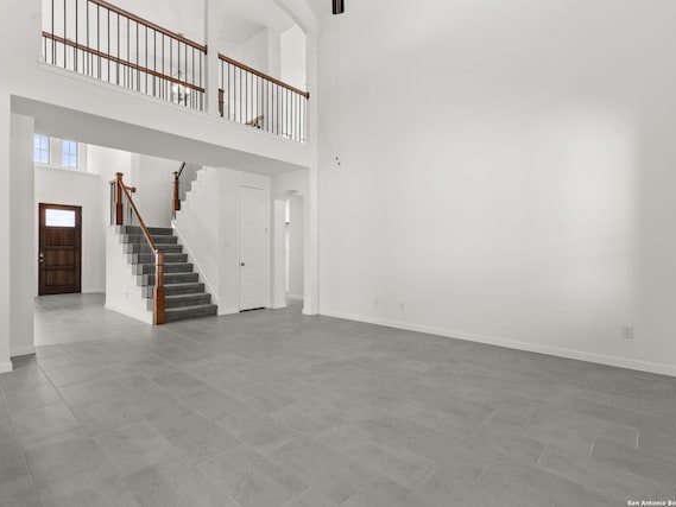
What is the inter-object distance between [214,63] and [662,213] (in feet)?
19.7

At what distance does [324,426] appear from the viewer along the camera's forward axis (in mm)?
2492

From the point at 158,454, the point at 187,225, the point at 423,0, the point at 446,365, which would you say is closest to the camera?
the point at 158,454

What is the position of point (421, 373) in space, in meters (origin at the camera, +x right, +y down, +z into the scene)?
(0.84, 1.21, 3.58)

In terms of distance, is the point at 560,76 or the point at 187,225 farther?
the point at 187,225

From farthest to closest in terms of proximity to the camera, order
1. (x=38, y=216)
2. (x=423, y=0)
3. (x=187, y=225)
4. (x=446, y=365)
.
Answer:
(x=38, y=216) > (x=187, y=225) > (x=423, y=0) > (x=446, y=365)

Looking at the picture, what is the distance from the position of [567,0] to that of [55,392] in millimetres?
6588

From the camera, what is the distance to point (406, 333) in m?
5.39

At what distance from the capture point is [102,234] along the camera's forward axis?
11.3 m

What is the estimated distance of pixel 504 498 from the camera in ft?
5.71

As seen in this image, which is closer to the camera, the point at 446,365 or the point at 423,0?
the point at 446,365

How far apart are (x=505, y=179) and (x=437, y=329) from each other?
2.29 metres

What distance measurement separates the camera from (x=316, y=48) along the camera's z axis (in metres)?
7.00

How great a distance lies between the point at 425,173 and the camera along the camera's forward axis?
17.6 ft

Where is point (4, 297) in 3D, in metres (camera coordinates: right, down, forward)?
(-3.39, 0.45, 3.75)

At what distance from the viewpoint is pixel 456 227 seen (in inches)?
197

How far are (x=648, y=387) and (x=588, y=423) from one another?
1.24 m

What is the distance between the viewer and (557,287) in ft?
13.6

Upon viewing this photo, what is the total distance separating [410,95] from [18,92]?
4821mm

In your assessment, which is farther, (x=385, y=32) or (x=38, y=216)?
(x=38, y=216)

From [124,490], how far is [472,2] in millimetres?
6257

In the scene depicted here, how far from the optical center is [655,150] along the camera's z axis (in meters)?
3.53

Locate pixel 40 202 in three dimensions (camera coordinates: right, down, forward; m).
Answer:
(-8.38, -1.44, 10.38)
